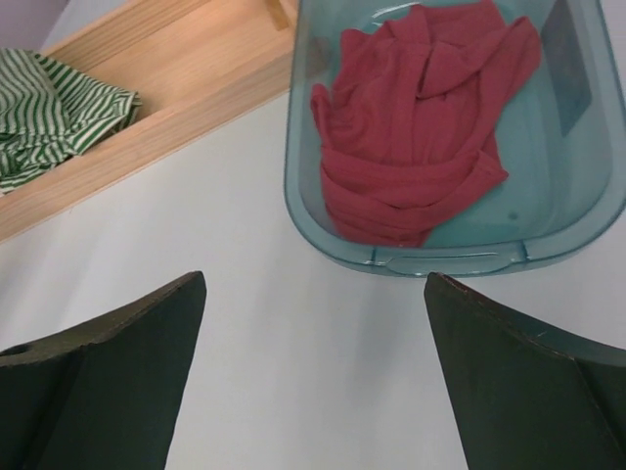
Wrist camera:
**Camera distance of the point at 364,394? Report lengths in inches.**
~12.7 inches.

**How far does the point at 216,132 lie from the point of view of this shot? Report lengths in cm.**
~46.7 centimetres.

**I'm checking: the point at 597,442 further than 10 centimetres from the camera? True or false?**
False.

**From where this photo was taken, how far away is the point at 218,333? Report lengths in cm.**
~37.8 centimetres.

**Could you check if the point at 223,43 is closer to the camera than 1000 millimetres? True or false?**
True.

